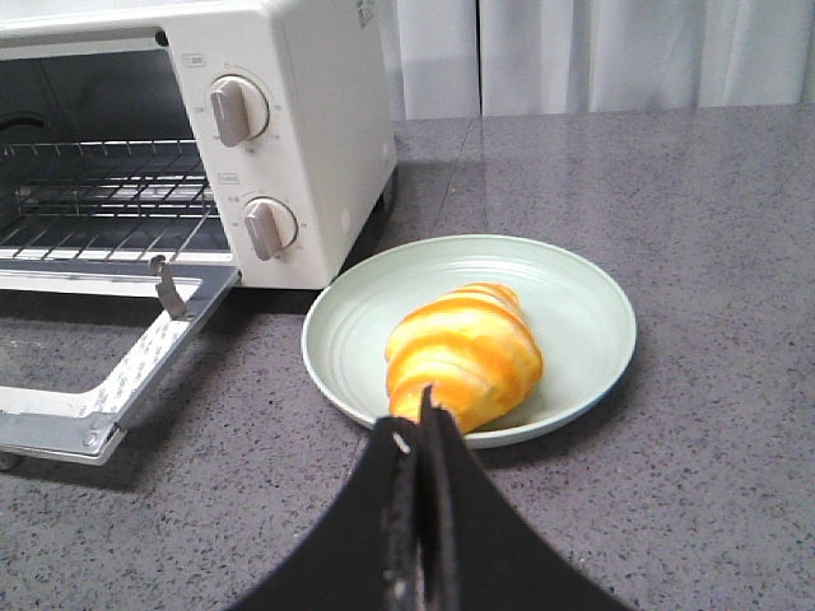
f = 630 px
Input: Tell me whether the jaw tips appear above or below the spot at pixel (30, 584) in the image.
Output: above
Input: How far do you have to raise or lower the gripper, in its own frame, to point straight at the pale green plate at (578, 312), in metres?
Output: down: 0.081 metres
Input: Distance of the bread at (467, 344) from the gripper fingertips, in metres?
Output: 0.188 metres
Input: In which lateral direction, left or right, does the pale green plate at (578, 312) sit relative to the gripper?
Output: right
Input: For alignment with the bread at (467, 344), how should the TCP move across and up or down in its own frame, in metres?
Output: right: 0.027 metres; down: 0.059 metres
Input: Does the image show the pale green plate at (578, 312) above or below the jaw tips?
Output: above
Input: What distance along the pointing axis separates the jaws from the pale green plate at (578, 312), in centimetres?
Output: 27.0 centimetres
